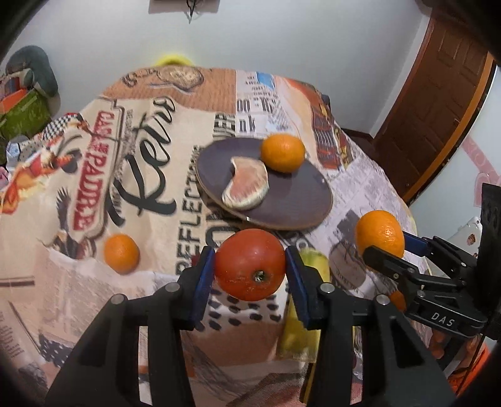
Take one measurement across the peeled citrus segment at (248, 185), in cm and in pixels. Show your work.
Real size ≈ 4.4 cm
Edge pixels: (230, 180), (267, 190)
Size in pixels = √((267 - 230)² + (190 - 180)²) = 38 px
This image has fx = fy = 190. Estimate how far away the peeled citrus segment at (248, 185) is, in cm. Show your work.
Distance from the camera = focal length · real size / size in pixels = 190 · 4.4 / 38 = 22.0 cm
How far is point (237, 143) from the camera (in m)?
0.30
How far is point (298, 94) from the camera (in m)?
0.46
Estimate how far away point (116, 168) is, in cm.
21.0
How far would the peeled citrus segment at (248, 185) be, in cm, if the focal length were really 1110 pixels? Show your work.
Distance from the camera = focal length · real size / size in pixels = 1110 · 4.4 / 38 = 128.5 cm
